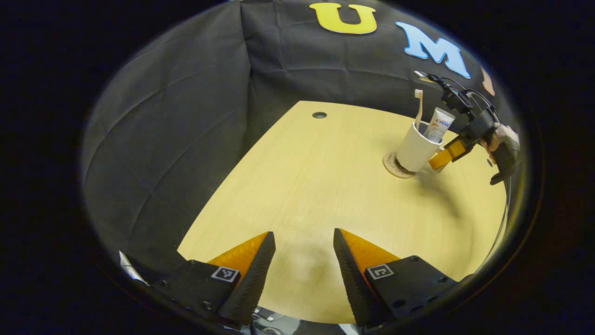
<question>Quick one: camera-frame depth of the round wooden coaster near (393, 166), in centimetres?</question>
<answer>Approx. 33.1 cm</answer>
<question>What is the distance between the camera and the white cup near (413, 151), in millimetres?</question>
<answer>Approx. 253 mm</answer>
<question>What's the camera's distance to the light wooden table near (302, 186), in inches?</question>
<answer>Approx. 13.3 in</answer>
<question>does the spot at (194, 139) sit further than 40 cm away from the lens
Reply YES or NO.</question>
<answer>YES</answer>
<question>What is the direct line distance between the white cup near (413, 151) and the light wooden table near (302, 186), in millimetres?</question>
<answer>Approx. 274 mm</answer>
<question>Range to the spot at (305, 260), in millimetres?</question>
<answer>Approx. 216 mm</answer>
